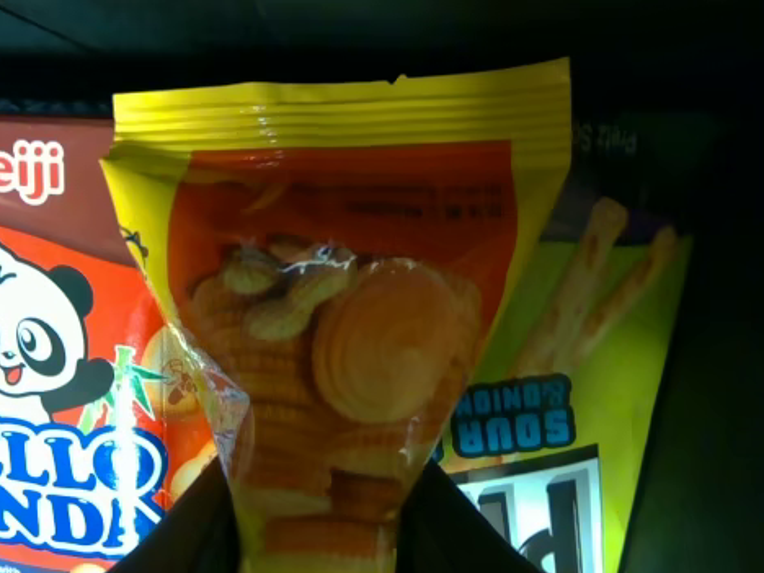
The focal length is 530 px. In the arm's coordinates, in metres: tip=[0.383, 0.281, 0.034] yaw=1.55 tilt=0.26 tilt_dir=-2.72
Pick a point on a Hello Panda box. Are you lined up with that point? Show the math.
Hello Panda box: at (36, 425)
Going straight down, the gripper lands at: (312, 485)
Error right in the image: about -0.050 m
Error up in the image: about 0.010 m
Image right, in the arm's axes = (cos(yaw), sin(yaw)) = (cos(1.55), sin(1.55)) = (0.021, 1.000)
Image up, in the arm's axes = (-sin(yaw), cos(yaw)) = (-1.000, 0.021)
Move = error right * image right + error up * image up = -0.050 * (0.021, 1.000) + 0.010 * (-1.000, 0.021) = (-0.011, -0.050) m
Goal = tip + move = (0.383, 0.281) + (-0.011, -0.050) = (0.372, 0.231) m
Length of the move = sqrt((-0.011)^2 + (-0.050)^2) = 0.051 m
Lined up (within 0.02 m)? 0.051 >= 0.02, so no
